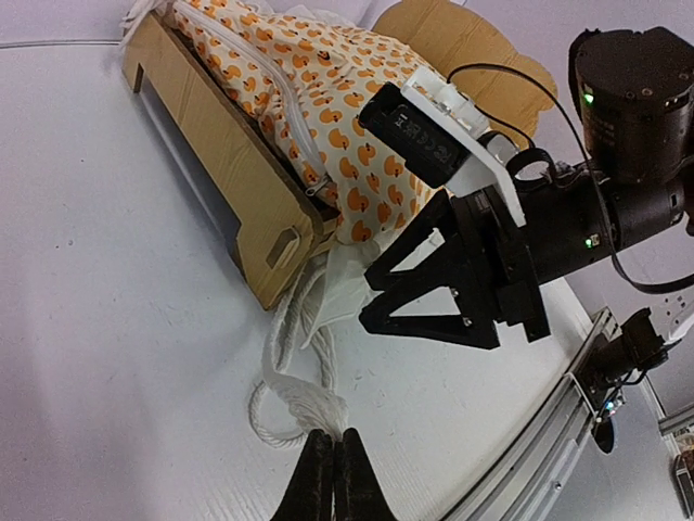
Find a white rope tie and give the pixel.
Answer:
[309,404]

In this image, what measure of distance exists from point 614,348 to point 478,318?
18.56 inches

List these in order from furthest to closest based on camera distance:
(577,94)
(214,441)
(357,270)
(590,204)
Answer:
(357,270)
(214,441)
(590,204)
(577,94)

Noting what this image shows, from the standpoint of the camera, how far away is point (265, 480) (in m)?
0.22

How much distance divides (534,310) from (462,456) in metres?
0.21

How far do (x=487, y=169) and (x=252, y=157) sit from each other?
16.4 centimetres

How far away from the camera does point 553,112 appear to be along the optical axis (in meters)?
0.65

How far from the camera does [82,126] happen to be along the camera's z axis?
12.60 inches

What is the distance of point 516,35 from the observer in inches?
26.63

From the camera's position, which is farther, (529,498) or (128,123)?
(128,123)

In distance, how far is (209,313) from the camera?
0.28 metres

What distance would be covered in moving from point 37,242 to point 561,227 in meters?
0.37

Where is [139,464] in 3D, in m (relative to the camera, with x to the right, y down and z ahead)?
(-0.127, 0.134, 0.187)

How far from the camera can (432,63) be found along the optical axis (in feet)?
1.99

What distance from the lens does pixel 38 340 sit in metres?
0.20

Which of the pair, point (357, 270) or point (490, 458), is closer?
point (357, 270)

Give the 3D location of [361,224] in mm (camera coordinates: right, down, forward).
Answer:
(16, -21, 251)

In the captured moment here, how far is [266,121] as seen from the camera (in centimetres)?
27.0
